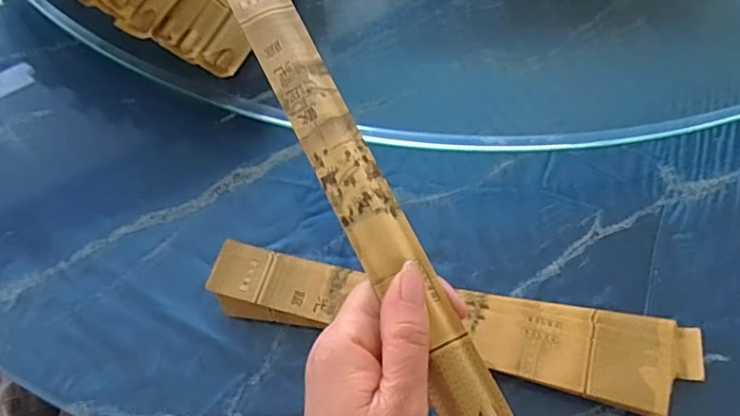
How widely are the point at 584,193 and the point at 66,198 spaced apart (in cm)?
34.7

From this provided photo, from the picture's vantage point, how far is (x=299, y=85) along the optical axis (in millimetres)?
274

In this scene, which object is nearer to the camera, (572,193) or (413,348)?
(413,348)

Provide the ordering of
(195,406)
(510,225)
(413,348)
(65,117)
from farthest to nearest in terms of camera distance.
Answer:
(65,117) > (510,225) > (195,406) > (413,348)

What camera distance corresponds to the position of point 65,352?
330 millimetres

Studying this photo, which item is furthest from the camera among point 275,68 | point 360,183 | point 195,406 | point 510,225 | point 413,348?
point 510,225

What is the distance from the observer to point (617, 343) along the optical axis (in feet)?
0.99

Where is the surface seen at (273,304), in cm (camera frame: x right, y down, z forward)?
(-5.6, 5.7, 32.2)

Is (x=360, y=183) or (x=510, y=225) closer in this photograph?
(x=360, y=183)

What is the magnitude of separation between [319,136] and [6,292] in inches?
9.39

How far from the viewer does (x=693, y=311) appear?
0.32 meters

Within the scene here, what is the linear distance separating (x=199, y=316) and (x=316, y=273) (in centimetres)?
7.9

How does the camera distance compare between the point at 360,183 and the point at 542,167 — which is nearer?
the point at 360,183

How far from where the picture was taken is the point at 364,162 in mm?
261

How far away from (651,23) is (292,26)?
11.82 inches

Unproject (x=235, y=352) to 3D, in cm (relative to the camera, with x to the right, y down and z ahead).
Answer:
(-7.9, 8.6, 32.7)

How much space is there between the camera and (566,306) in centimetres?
31.7

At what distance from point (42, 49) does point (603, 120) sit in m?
0.42

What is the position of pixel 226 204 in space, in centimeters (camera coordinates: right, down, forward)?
(-9.5, -0.2, 37.3)

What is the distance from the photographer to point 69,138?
40.4cm

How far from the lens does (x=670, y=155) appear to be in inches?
14.70

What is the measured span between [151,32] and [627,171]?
326 millimetres

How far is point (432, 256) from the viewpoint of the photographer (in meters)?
0.35
